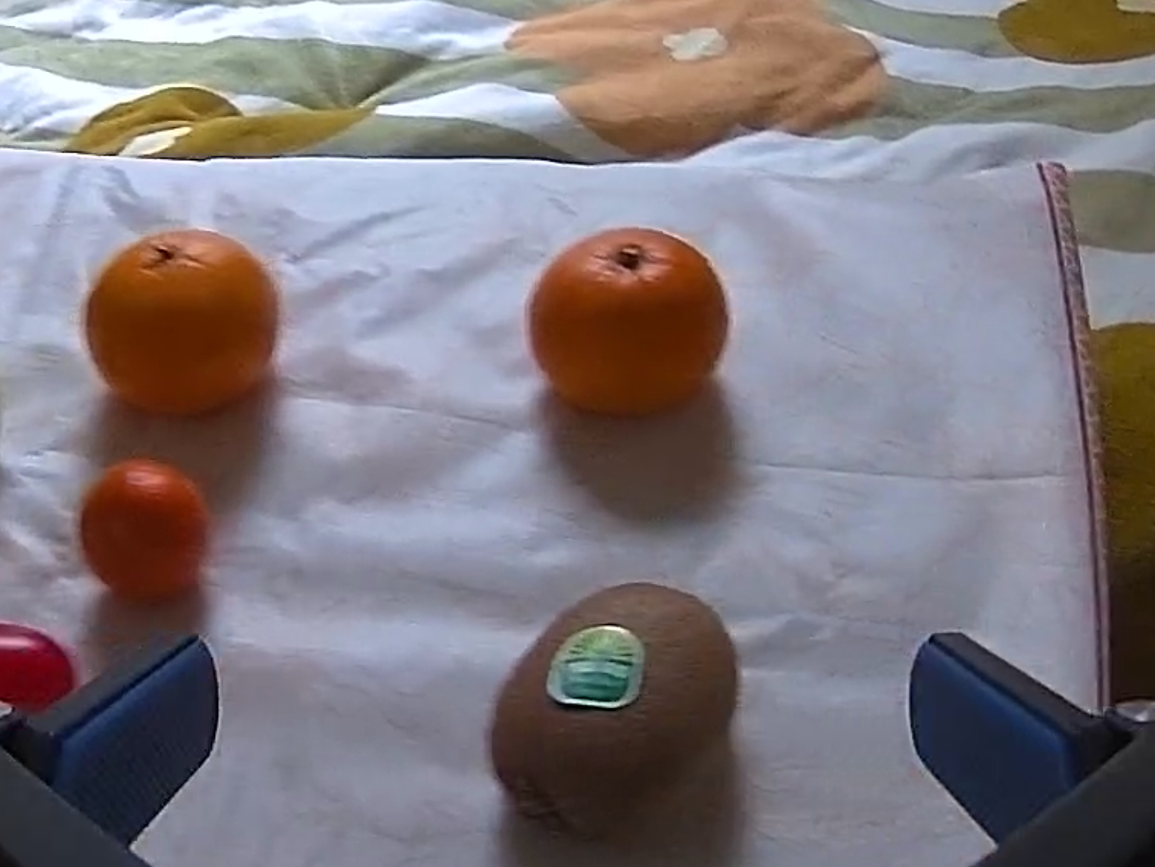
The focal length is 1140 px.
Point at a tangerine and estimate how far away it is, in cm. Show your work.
Position in the image: (630, 314)
Endpoints: (527, 321), (727, 321)
Apparent span = 727 - 527 = 200 px
Actual span ≈ 5.6 cm
Depth = focal length × actual span / apparent span = 1140 × 5.6 / 200 = 31.9 cm
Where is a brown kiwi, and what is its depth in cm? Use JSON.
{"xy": [570, 762], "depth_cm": 22.1}
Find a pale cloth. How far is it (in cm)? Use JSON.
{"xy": [876, 479], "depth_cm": 30.4}
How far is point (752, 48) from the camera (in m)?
0.831
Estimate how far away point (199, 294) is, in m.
0.311
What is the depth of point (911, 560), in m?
0.283
